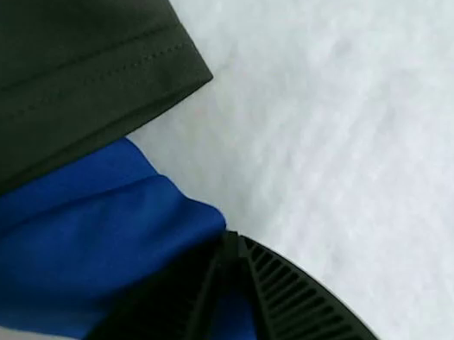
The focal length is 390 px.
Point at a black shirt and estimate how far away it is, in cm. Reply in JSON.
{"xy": [68, 59], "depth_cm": 9.8}
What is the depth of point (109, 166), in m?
0.110
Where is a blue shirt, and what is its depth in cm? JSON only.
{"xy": [85, 241], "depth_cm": 10.4}
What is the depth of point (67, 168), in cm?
10.5
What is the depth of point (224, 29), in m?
0.119
